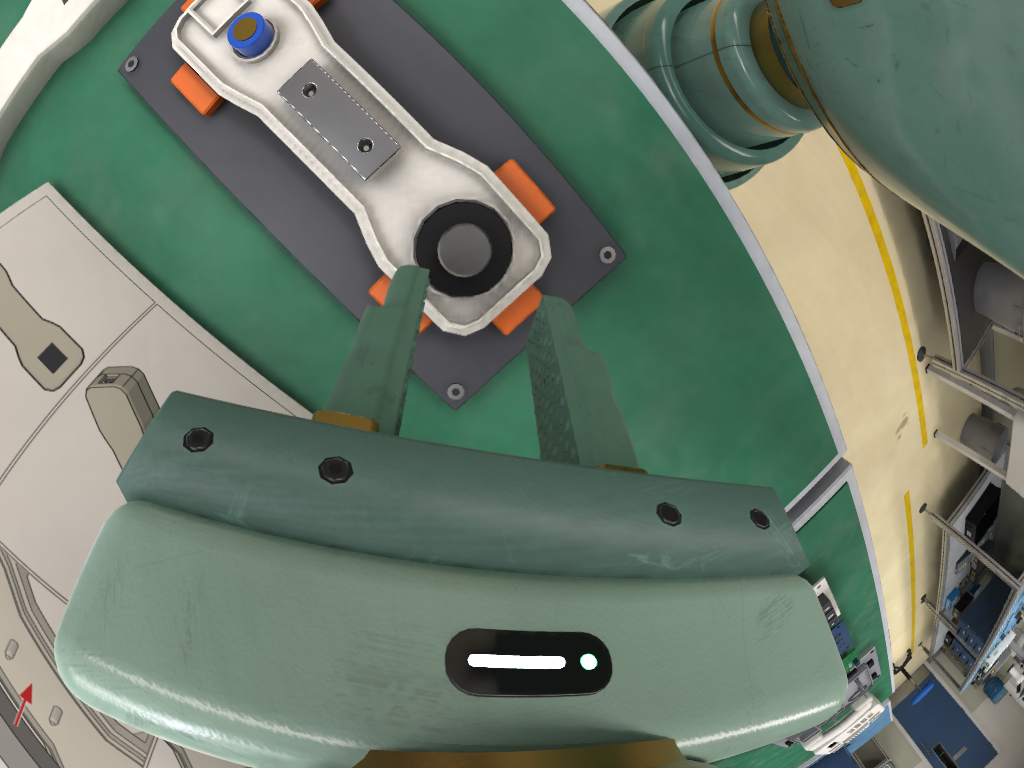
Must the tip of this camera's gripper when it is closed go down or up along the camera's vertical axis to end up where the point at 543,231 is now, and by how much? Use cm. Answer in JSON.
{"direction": "up", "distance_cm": 3.6}

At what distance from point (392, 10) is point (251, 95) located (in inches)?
2.73

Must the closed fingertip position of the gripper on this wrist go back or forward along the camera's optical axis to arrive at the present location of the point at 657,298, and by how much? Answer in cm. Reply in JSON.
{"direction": "forward", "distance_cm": 7.6}

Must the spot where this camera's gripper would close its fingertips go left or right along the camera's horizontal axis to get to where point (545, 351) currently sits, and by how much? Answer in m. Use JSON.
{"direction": "right", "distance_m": 0.020}

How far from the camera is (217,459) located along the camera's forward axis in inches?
2.05

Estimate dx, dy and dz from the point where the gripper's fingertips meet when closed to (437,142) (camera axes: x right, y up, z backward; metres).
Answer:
(-0.018, 0.067, -0.008)

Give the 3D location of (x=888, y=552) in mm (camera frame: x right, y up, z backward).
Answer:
(2263, -1013, -1987)

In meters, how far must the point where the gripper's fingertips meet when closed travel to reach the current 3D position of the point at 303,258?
0.090

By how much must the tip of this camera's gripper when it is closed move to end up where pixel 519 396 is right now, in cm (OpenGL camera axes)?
(1.4, -3.2, -8.3)

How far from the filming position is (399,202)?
0.165 m

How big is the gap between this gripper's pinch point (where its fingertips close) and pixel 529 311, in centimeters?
5.2

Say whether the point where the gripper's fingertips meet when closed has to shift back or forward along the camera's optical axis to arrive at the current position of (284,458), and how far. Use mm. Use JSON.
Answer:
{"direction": "back", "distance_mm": 94}

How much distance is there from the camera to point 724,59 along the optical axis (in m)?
0.331

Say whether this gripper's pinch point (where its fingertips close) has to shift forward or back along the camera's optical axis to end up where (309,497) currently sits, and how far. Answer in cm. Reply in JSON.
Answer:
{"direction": "back", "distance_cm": 9.7}

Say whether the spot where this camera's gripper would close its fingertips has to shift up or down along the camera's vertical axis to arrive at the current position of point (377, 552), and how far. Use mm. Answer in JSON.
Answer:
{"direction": "down", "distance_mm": 46}

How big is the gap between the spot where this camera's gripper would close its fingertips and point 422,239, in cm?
3.6

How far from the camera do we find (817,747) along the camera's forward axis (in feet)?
1.989

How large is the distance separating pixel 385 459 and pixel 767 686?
0.203 ft

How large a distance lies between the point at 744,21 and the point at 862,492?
84.73 inches

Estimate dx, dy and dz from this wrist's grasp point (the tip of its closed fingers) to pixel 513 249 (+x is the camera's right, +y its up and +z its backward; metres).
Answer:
(0.011, 0.027, -0.025)
